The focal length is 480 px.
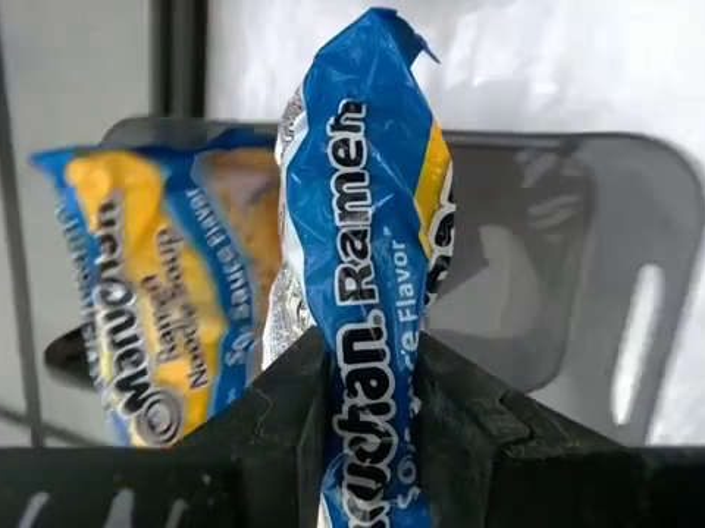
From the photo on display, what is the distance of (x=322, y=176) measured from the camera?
0.287 feet

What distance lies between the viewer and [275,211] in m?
0.201

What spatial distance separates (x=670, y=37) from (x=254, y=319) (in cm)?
19.5

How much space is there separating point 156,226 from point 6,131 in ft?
4.326

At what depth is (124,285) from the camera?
0.161 m

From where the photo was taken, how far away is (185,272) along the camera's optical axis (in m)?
0.176

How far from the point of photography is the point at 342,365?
83 millimetres

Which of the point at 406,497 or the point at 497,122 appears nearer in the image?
the point at 406,497

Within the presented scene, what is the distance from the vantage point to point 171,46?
0.235 m

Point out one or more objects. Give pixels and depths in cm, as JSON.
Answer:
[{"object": "blue packet", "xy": [369, 250], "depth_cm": 8.5}]

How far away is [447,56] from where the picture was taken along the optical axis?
0.206 metres

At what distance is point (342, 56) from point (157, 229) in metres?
0.102

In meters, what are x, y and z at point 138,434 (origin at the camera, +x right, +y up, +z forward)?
(-0.079, -0.063, 0.170)

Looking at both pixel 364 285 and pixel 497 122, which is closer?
pixel 364 285

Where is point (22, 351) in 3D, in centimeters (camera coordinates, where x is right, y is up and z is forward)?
(-101.3, -26.8, 139.6)

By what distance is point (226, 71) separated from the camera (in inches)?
9.15

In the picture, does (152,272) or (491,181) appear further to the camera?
(491,181)

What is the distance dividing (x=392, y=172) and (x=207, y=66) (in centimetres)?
18.5
